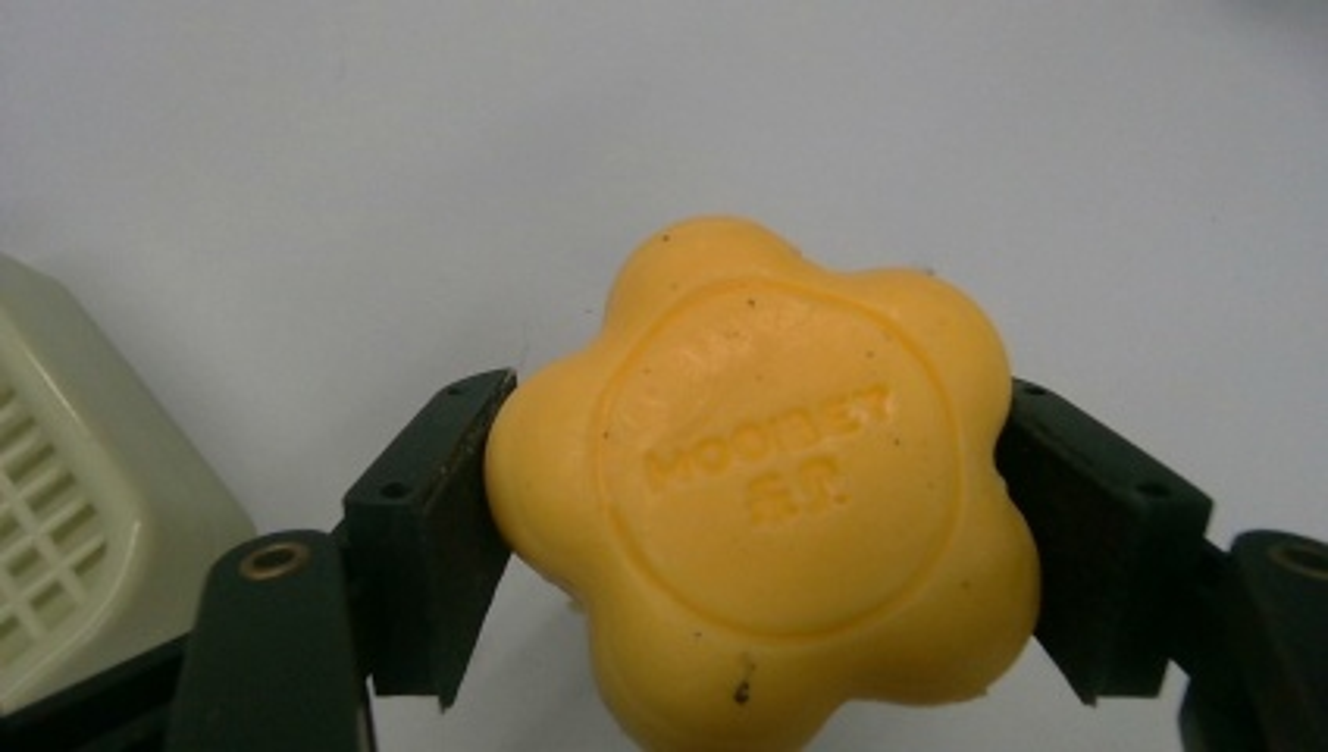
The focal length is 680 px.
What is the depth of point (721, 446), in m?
0.068
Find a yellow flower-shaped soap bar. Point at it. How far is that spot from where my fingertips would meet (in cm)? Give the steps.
Where the fingertips would meet: at (722, 421), depth ≈ 11.4 cm
Yellow flower-shaped soap bar: at (743, 480), depth ≈ 6.7 cm
Forward = object depth - fingertip depth = 6.7 - 11.4 = -4.7 cm
Right of the fingertips ≈ -0.2 cm
Down from the fingertips ≈ 0.3 cm
Total distance = sqrt(forward^2 + right^2 + down^2) = sqrt((-4.7)^2 + (-0.2)^2 + 0.3^2) = 4.7 cm
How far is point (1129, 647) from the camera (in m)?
0.068
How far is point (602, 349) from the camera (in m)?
0.074
